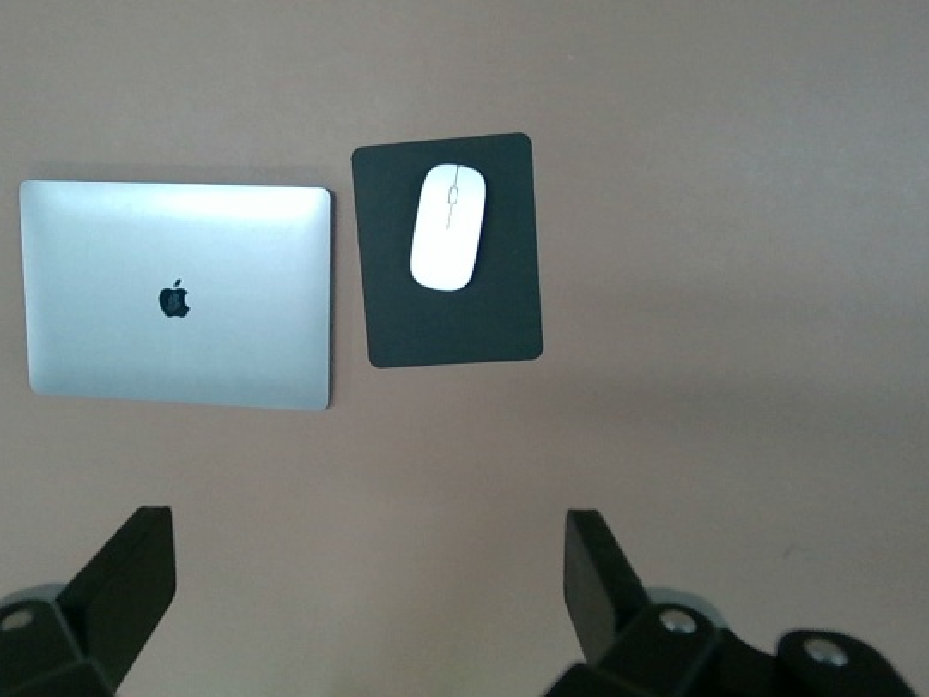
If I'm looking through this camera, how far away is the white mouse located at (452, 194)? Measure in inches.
It's about 23.2 in away.
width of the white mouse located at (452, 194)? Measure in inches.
2.3 in wide.
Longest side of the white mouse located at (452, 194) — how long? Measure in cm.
I make the white mouse located at (452, 194) about 11.2 cm.
